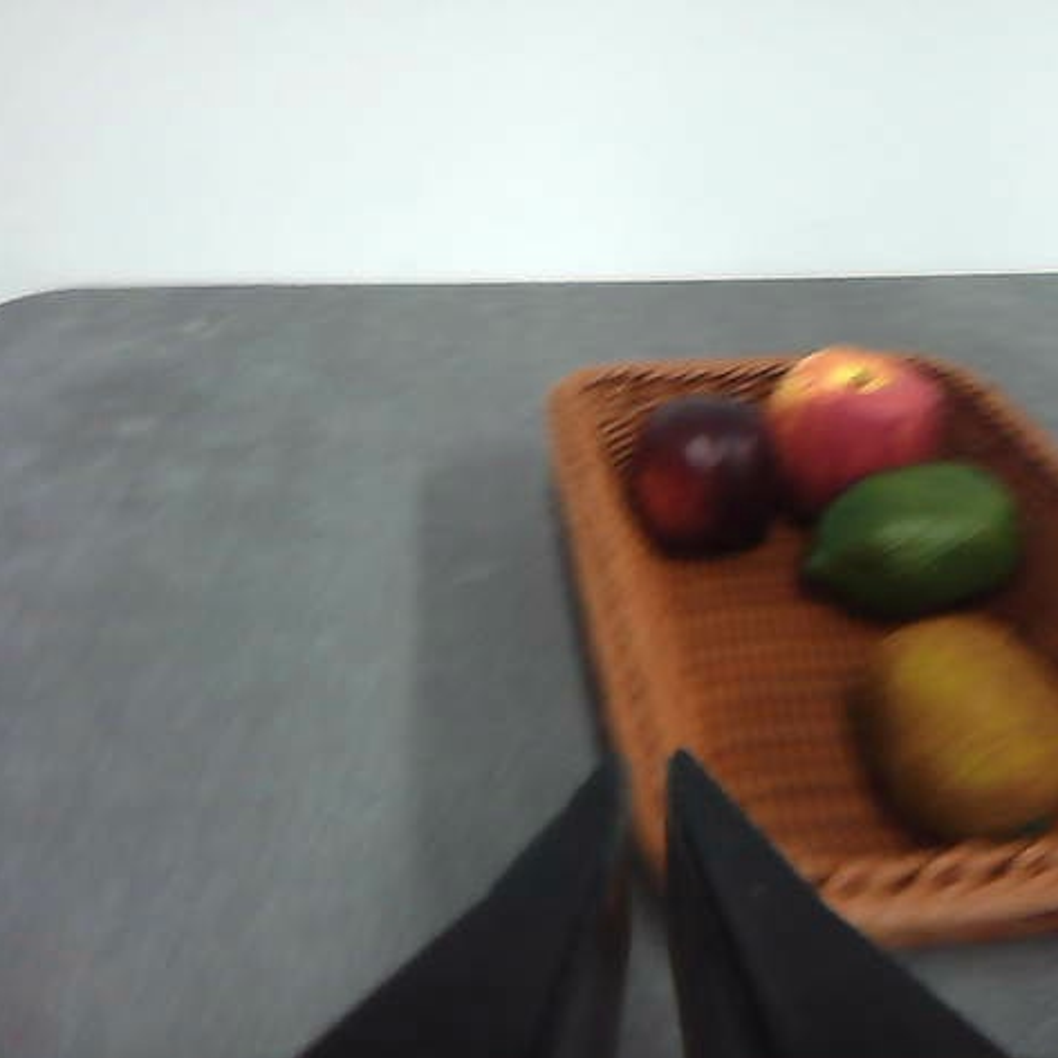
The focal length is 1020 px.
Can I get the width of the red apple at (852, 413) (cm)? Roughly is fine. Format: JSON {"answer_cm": 7}
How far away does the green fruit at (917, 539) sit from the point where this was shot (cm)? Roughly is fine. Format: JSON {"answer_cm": 36}
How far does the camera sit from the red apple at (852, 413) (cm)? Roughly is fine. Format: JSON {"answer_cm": 40}
